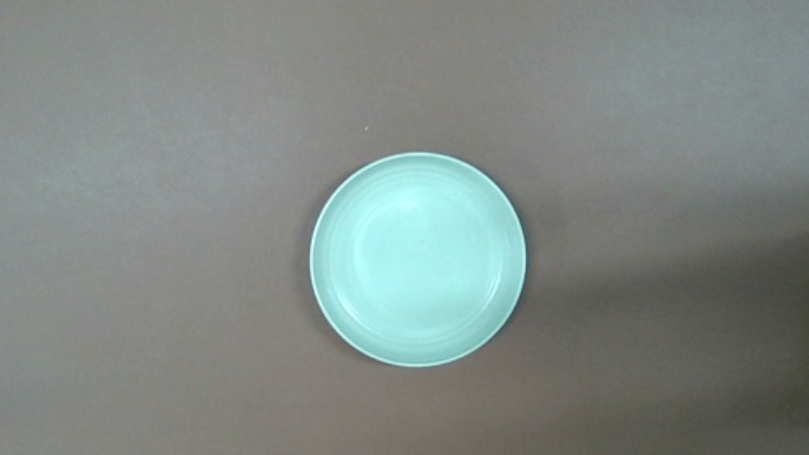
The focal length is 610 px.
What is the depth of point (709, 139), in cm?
51.3
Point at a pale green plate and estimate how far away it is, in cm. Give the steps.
Position in the image: (419, 244)
Edges: (310, 259), (524, 259)
Span in the image = 524 - 310 = 214 px
Real span ≈ 18.3 cm
Depth = focal length · real span / span in the image = 610 · 18.3 / 214 = 52.2 cm
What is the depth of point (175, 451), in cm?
57.2
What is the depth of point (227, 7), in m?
0.511
